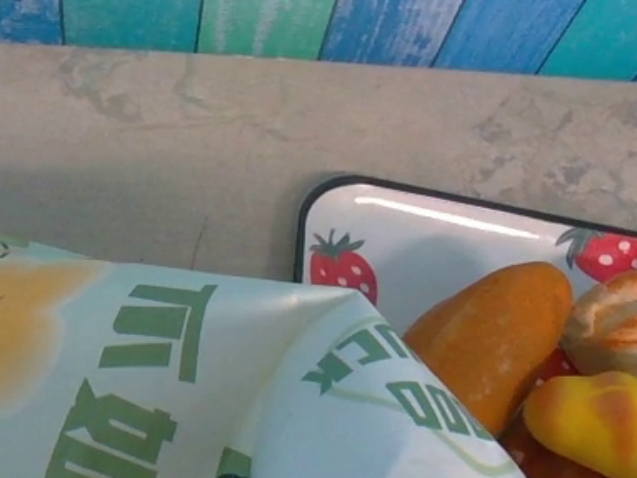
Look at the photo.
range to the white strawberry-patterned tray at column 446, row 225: 0.42 m.
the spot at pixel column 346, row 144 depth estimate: 0.45 m.
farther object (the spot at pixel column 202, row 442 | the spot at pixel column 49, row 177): The spot at pixel column 49, row 177.
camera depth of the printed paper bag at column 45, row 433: 0.12 m.
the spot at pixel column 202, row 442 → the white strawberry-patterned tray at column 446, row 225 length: 0.33 m.
